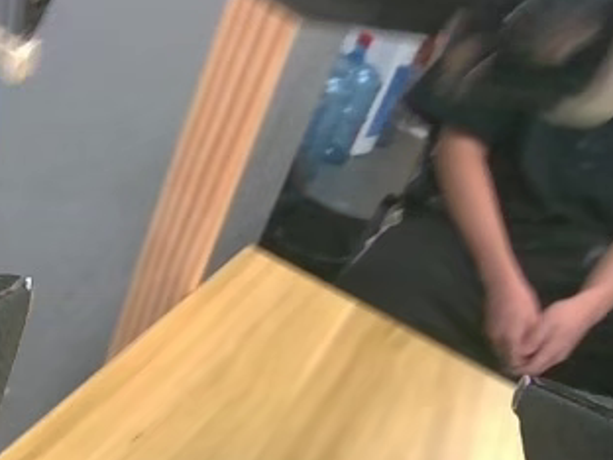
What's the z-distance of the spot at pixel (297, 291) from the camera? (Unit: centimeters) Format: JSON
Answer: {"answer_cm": 55.2}
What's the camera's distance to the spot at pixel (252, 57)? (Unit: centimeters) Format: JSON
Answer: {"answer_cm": 45.9}
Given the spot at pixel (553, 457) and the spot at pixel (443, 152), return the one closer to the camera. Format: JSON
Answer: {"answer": "spot at pixel (553, 457)"}
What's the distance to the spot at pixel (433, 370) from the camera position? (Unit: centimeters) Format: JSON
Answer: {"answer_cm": 49.1}
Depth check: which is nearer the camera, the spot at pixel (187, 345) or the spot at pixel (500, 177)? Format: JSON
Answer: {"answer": "spot at pixel (187, 345)"}
